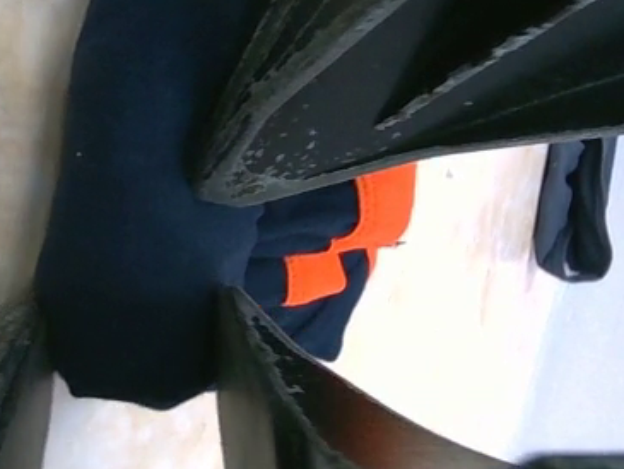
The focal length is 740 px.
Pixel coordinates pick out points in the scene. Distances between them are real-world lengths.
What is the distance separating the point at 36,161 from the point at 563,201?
1.566 feet

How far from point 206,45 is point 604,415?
67.2 cm

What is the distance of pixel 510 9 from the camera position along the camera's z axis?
103mm

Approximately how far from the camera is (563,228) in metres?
0.572

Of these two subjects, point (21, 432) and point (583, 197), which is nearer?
point (21, 432)

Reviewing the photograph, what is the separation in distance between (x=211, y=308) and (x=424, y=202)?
8.22 inches

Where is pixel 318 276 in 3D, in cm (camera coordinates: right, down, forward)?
(0.1, 1.1, 19.3)

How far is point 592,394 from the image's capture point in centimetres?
72.3

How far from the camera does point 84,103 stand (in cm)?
12.8

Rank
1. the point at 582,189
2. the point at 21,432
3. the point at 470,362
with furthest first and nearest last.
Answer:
1. the point at 582,189
2. the point at 470,362
3. the point at 21,432

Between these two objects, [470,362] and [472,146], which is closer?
[472,146]

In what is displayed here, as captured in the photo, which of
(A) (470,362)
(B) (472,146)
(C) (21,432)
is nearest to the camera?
(C) (21,432)

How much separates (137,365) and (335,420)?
64 mm

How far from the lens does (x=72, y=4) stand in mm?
131

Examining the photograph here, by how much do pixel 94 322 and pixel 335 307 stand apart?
94 millimetres

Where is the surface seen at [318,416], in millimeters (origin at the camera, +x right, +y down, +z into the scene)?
(0, 21, 87)

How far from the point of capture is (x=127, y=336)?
0.450 feet

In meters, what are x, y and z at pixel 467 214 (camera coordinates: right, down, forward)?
(0.077, -0.011, 0.405)

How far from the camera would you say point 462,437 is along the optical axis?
1.762 ft

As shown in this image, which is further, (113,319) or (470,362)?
(470,362)

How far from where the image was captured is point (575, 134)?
12.6cm

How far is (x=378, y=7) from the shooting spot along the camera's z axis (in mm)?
90

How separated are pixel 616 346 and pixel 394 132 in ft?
2.125
